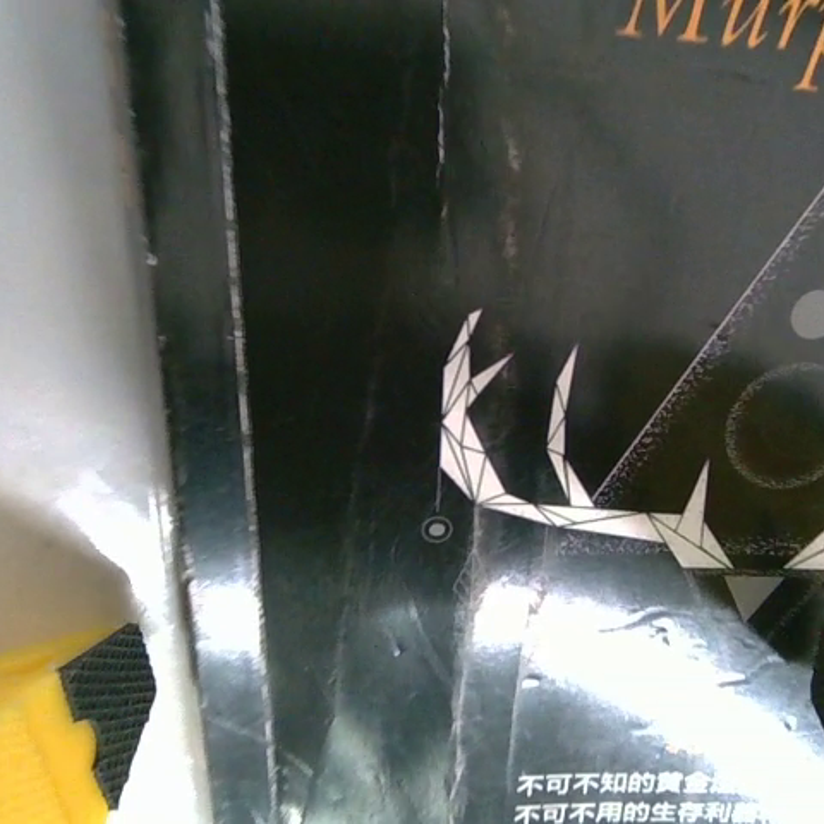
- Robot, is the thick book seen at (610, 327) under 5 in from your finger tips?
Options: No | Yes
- Yes
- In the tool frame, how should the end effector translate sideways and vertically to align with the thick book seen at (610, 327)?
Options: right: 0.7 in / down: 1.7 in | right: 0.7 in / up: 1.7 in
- right: 0.7 in / up: 1.7 in
